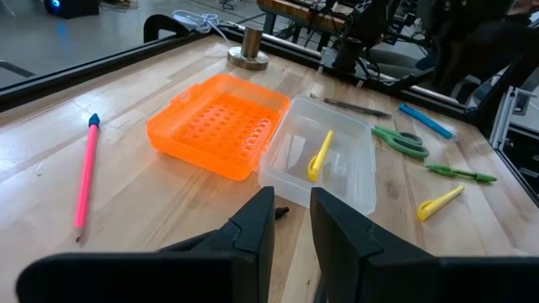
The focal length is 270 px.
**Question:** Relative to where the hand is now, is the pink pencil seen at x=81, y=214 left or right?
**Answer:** Left.

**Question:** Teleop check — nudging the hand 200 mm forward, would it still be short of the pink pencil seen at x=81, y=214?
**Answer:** No.

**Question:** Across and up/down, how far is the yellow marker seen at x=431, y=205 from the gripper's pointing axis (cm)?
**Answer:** Right: 19.9 cm; down: 13.0 cm.

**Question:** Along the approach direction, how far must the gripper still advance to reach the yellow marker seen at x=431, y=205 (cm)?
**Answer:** 21.5 cm.

